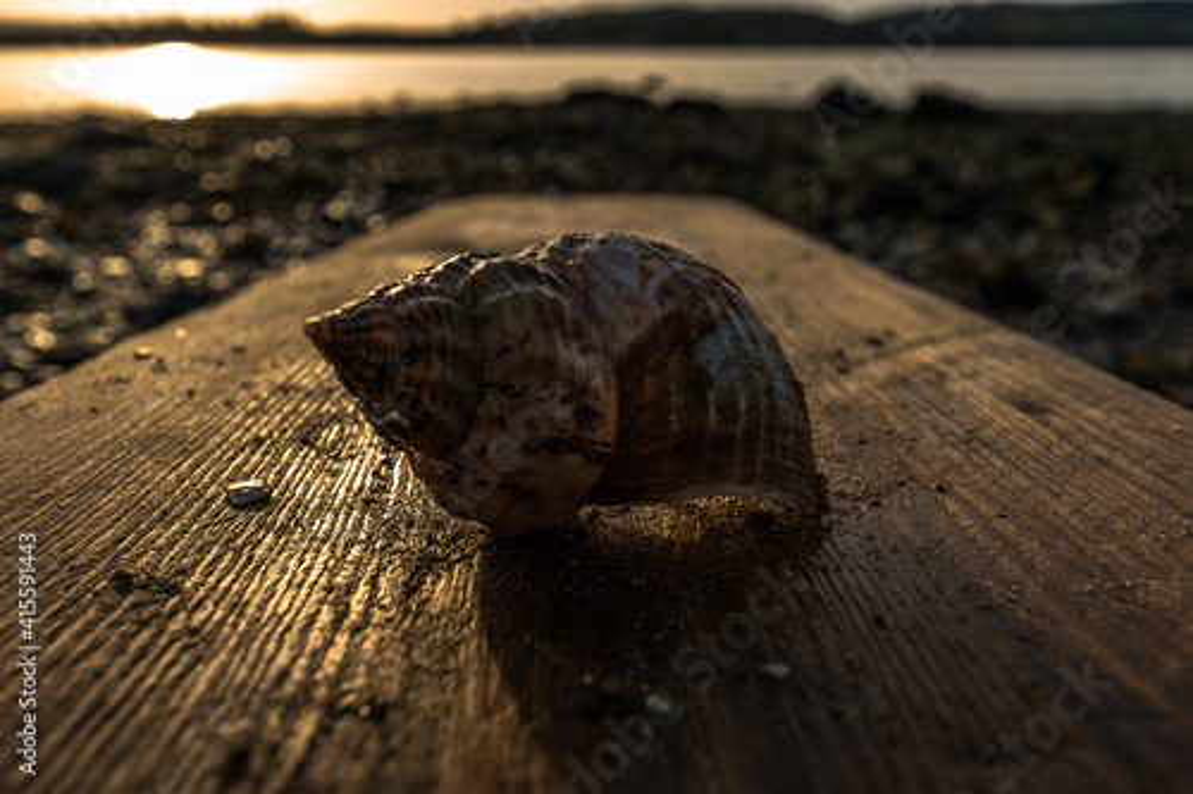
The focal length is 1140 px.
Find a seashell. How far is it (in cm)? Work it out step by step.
Location: (573, 380)
Opposite edges: (316, 346), (807, 413)
Span in the image = √((807 - 316)² + (413 - 346)²) = 496 px
Physical span ≈ 7.3 cm
Distance = focal length × physical span / span in the image = 1140 × 7.3 / 496 = 16.8 cm
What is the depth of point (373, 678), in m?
0.146
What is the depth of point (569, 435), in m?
0.164
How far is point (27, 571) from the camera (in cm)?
16.7
